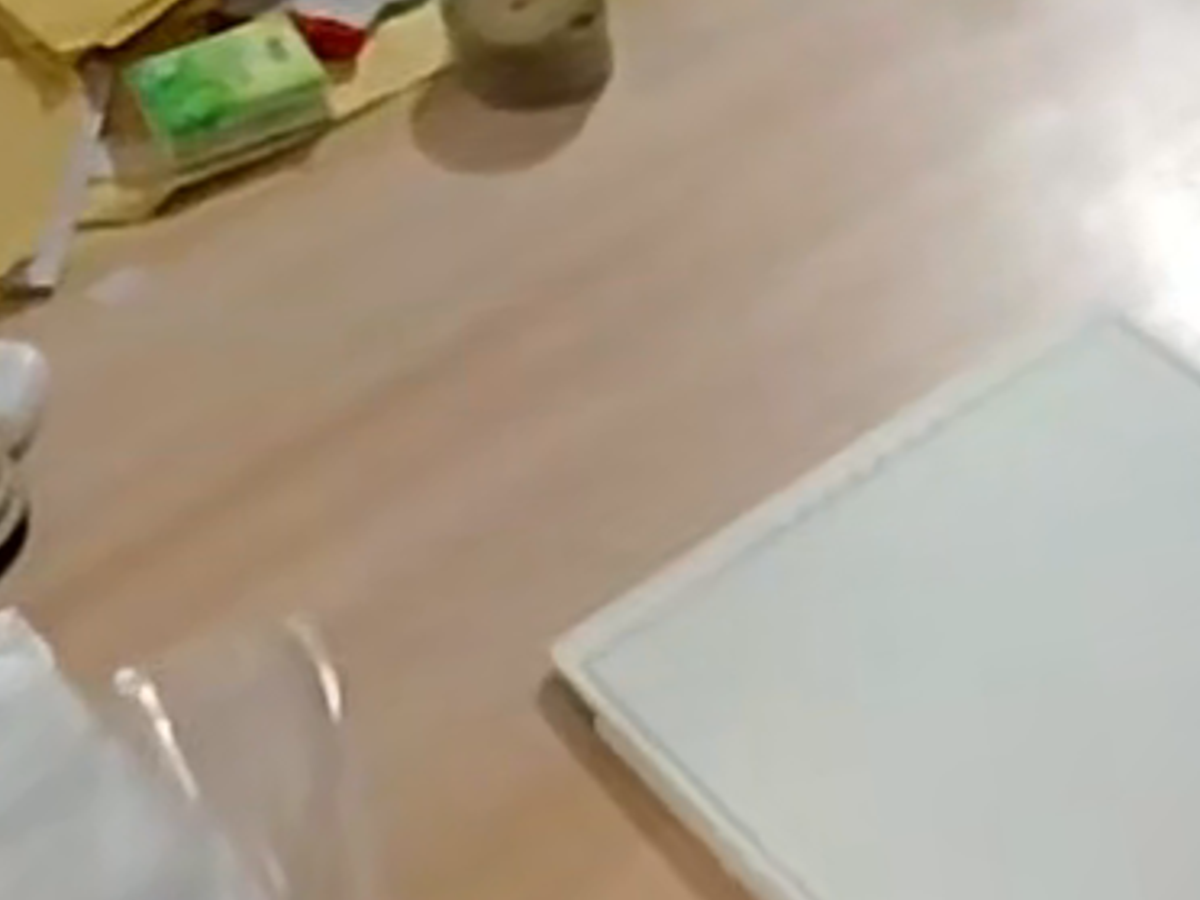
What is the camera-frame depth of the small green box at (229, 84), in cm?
99.3
